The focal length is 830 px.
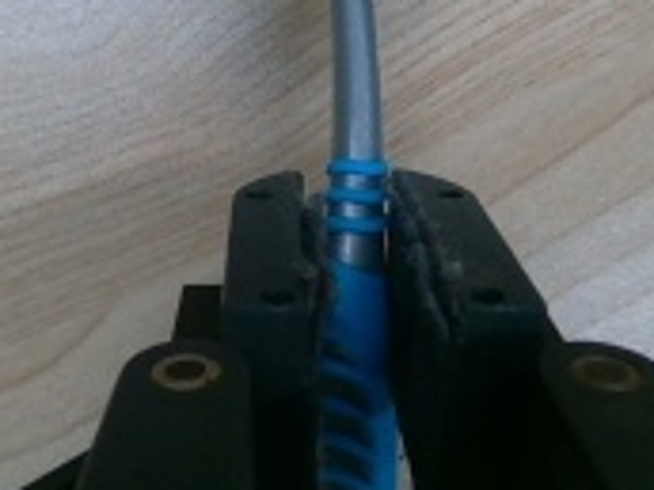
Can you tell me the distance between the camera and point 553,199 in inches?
4.95

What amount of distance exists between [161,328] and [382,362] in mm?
43

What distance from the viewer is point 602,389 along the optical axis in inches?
2.82

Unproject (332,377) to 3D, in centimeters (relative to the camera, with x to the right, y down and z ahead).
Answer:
(0.0, 1.4, 9.1)

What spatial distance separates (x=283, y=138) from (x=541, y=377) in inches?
2.43

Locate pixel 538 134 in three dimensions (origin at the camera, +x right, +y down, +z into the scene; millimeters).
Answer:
(31, -17, 125)

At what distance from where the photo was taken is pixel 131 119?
12.1 centimetres

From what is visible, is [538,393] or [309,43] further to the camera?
[309,43]

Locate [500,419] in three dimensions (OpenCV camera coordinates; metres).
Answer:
(0.016, 0.016, 0.078)

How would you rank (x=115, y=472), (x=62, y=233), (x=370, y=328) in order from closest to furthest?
(x=115, y=472)
(x=370, y=328)
(x=62, y=233)

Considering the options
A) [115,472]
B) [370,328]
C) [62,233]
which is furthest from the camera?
[62,233]

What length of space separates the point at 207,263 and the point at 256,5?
0.039 metres

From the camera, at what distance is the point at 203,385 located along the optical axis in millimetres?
71

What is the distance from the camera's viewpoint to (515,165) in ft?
0.410

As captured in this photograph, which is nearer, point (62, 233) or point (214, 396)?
point (214, 396)

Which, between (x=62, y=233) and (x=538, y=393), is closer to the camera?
(x=538, y=393)

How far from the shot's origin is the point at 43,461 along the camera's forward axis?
12.2cm

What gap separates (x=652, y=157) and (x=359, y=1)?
0.195 ft

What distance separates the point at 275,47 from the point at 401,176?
3.8 centimetres

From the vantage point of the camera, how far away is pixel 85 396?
12.2 centimetres

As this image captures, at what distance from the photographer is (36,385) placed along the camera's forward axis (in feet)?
0.397

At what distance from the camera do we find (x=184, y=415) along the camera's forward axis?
6.7cm

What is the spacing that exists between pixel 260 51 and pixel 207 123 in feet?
0.044
